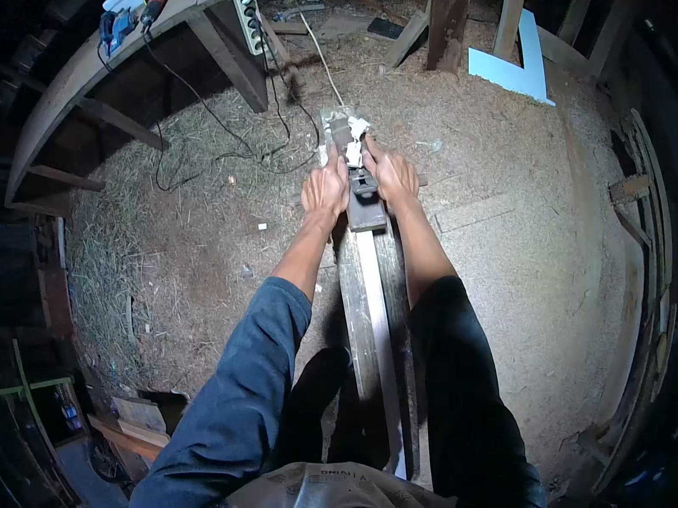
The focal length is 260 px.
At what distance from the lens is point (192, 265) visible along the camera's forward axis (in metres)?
1.167

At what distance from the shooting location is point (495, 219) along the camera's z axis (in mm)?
1031

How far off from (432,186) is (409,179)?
0.712 m

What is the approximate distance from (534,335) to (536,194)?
27.77 inches

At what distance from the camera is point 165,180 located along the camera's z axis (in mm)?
1168

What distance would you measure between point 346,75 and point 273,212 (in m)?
0.825

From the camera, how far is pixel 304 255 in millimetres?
384

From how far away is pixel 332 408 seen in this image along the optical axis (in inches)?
45.30

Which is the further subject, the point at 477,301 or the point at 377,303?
the point at 477,301

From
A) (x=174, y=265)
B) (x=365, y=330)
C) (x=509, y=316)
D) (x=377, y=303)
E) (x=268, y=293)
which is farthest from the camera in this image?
(x=174, y=265)

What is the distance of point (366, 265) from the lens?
0.519 meters

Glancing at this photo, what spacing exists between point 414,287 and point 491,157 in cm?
107.3

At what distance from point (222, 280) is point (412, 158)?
1.049m

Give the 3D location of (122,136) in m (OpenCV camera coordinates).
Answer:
(-1.444, -0.795, 1.159)

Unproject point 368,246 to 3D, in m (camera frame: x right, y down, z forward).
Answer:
(0.057, -0.014, 0.517)

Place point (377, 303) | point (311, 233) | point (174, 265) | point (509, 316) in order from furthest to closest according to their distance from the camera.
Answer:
point (174, 265) > point (509, 316) > point (377, 303) > point (311, 233)

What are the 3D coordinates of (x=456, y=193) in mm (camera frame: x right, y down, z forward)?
(527, -273, 1067)

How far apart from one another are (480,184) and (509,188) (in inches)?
6.65

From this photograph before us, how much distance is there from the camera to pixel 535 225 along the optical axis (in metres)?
1.011

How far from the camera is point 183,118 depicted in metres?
1.152

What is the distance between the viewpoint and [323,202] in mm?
467

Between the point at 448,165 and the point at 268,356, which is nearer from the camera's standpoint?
the point at 268,356

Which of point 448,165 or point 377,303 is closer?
point 377,303
